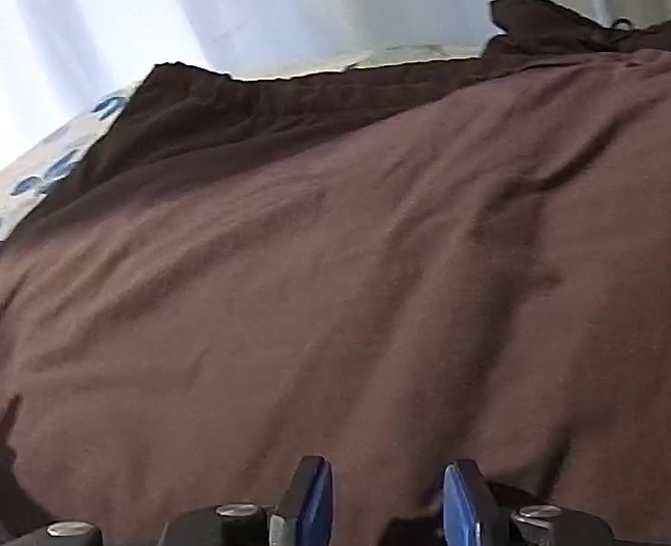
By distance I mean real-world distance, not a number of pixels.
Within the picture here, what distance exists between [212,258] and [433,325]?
0.097 metres

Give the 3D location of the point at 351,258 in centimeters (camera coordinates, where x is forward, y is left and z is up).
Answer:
(21.8, -0.5, 0.4)

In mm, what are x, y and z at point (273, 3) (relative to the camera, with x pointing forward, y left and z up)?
(670, 60, 252)

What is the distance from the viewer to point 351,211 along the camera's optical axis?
0.787 ft

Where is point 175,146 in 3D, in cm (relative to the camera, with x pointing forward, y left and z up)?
(36.5, 7.9, 6.3)

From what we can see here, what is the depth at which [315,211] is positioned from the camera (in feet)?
0.819

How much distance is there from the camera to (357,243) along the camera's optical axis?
0.224 m

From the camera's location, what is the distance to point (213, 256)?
25.2 centimetres

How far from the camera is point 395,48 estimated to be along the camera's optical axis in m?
0.627

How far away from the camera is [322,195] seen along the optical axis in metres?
0.255

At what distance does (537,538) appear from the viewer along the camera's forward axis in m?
0.093

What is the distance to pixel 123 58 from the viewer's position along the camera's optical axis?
80.7 cm

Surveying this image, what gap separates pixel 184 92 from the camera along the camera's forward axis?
397 mm
